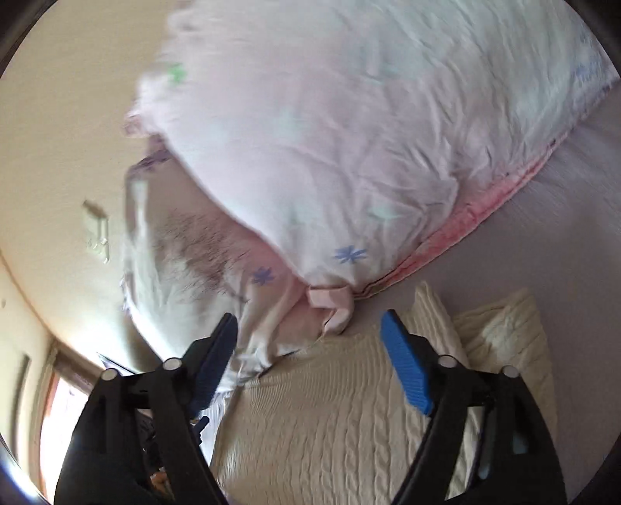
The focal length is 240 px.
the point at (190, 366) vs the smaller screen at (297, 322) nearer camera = no smaller screen visible
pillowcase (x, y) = (330, 311)
